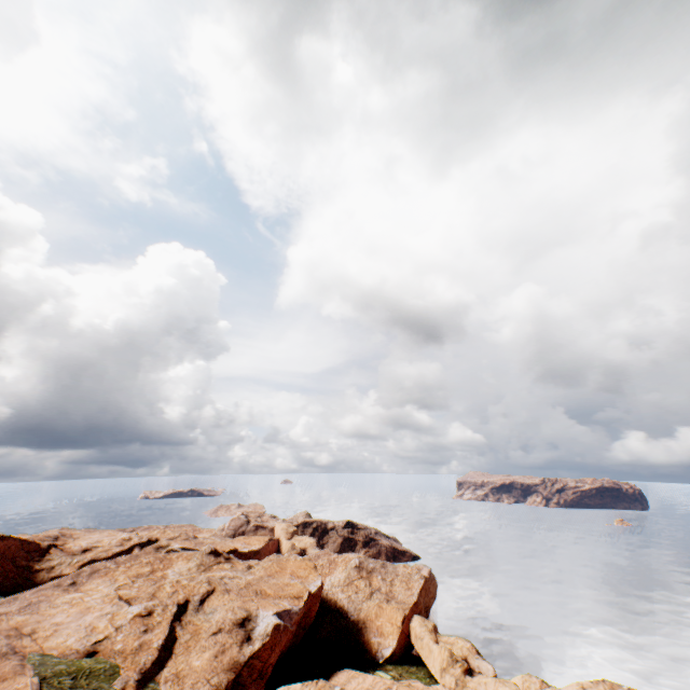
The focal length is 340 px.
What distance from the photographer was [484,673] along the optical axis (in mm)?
42656

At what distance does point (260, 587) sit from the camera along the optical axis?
46.5 meters

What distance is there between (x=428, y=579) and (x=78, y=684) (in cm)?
5173

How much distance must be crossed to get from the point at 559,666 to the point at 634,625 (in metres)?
23.4

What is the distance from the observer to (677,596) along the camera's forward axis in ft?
234

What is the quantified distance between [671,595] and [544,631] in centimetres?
3812

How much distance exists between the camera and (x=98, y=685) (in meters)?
27.3

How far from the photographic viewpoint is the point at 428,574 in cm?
6259

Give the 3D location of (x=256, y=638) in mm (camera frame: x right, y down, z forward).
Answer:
(-8596, 28394, 33344)

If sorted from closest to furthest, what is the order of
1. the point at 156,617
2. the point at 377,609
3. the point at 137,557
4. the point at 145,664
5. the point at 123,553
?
the point at 145,664, the point at 156,617, the point at 377,609, the point at 137,557, the point at 123,553

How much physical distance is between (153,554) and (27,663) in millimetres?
32789

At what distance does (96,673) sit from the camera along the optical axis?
93.2 ft

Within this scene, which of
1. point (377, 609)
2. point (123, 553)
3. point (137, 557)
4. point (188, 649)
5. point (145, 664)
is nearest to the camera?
point (145, 664)

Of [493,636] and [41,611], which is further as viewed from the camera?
[493,636]

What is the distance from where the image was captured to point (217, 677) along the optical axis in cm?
2939

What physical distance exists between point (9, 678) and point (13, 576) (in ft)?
122

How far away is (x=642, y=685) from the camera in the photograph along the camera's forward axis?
44031 mm

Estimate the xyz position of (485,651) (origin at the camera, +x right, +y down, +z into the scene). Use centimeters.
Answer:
(2090, 4556, 5125)

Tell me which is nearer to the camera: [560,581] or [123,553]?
[123,553]

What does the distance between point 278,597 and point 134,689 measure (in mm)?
18388

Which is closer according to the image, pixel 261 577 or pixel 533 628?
pixel 261 577

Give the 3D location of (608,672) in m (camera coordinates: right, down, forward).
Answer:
(35.62, 44.22, 46.62)

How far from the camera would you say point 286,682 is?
34906 millimetres
